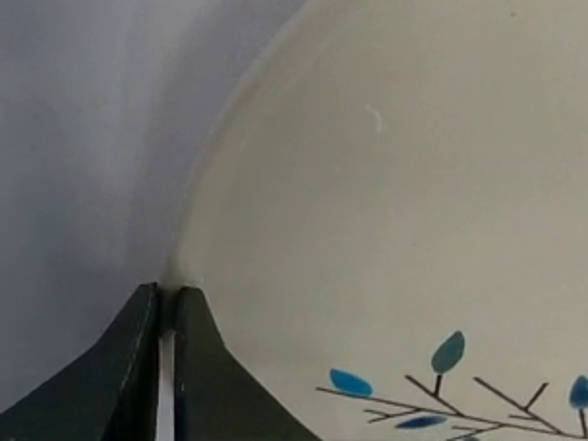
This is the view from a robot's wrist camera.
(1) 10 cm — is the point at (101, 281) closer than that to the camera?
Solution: No
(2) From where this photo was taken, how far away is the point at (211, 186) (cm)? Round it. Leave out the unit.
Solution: 15
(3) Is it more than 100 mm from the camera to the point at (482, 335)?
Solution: Yes
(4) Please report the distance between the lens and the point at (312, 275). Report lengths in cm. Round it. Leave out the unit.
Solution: 16
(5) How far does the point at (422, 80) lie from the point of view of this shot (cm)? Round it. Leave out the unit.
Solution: 14
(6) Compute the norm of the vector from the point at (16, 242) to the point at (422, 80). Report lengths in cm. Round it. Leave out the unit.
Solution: 8
